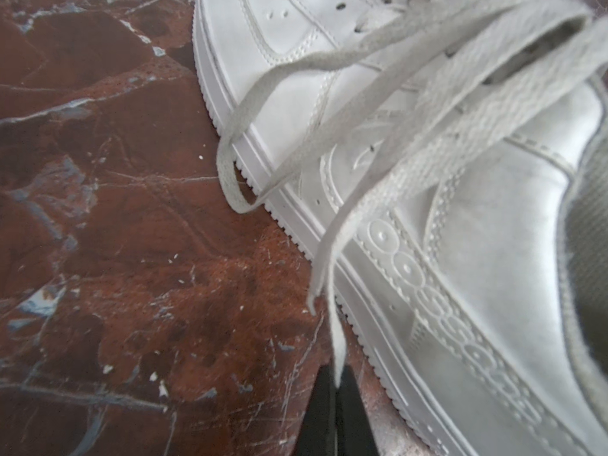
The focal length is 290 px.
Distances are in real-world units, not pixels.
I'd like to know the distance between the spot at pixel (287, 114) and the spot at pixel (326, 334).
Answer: Looks like 9.0 cm.
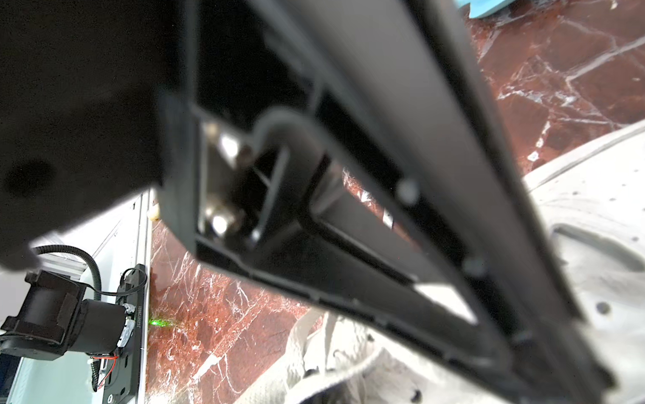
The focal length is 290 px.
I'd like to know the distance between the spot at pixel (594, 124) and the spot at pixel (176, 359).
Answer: Looks like 42.3 cm.
